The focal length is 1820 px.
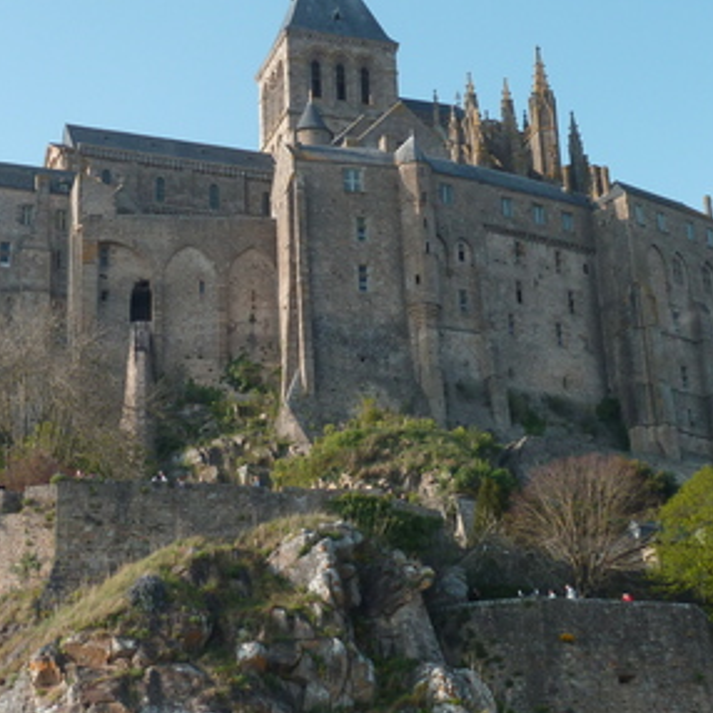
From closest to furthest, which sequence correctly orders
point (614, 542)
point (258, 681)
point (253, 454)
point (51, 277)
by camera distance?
point (258, 681), point (614, 542), point (253, 454), point (51, 277)

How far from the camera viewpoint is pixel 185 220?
70.2m

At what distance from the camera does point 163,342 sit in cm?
6796

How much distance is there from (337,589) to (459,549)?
6839 millimetres

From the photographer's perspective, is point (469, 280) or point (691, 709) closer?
point (691, 709)

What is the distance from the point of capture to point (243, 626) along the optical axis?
125 feet

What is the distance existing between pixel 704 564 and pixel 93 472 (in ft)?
56.8

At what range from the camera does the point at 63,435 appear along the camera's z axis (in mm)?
54997

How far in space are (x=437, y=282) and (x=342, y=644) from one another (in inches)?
1248

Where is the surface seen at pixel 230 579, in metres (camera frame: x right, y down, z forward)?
(-2.71, 4.78, 39.49)

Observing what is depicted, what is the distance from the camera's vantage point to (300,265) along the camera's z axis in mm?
66786

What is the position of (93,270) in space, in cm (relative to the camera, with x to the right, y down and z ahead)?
(-1008, -328, 6956)

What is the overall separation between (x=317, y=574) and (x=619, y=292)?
35.9 meters

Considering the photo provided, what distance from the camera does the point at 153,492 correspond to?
4190cm

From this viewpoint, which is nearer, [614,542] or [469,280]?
[614,542]

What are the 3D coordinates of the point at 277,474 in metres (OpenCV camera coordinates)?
(-2.43, 3.64, 56.59)

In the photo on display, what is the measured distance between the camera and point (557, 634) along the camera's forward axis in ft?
132

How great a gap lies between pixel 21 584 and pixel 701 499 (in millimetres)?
18234

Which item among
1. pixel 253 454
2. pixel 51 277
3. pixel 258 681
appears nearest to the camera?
pixel 258 681

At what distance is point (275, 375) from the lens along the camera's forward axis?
66304 millimetres

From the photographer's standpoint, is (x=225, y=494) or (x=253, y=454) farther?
(x=253, y=454)

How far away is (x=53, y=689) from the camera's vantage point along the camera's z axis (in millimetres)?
36094

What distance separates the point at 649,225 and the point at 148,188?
21250 millimetres
